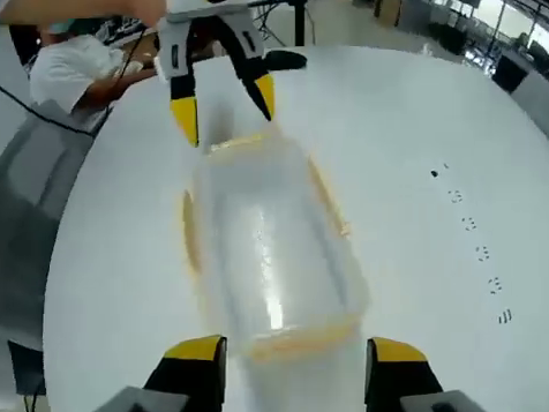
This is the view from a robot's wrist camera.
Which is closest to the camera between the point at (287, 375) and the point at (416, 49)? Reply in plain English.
Of the two, the point at (287, 375) and the point at (416, 49), the one nearest the camera is the point at (287, 375).
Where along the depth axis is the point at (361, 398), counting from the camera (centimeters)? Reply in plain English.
The camera sees the point at (361, 398) at a depth of 15.0 centimetres.
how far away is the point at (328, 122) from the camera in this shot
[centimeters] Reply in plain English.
The camera depth at the point at (328, 122) is 34.5 centimetres.
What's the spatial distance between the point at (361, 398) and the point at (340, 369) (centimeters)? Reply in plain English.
distance from the point at (361, 398) to the point at (340, 369) is roughly 3.5 centimetres
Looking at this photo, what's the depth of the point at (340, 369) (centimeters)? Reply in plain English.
Along the camera's viewing axis, the point at (340, 369) is 16.8 centimetres out.
